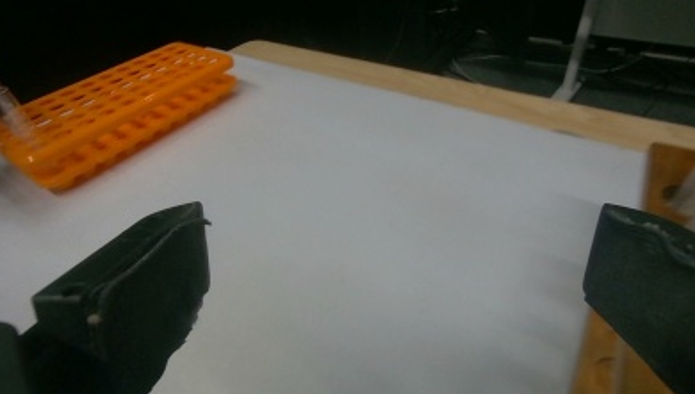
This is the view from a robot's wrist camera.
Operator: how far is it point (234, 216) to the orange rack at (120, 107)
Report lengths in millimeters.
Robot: 189 millimeters
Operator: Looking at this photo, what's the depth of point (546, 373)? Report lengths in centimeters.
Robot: 20.4 centimeters
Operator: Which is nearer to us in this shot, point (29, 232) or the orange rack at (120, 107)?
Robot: point (29, 232)
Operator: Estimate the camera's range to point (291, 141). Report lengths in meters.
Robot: 0.399 meters
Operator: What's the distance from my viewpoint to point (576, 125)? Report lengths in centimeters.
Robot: 39.9 centimeters
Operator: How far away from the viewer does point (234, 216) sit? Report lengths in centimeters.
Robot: 32.4 centimeters
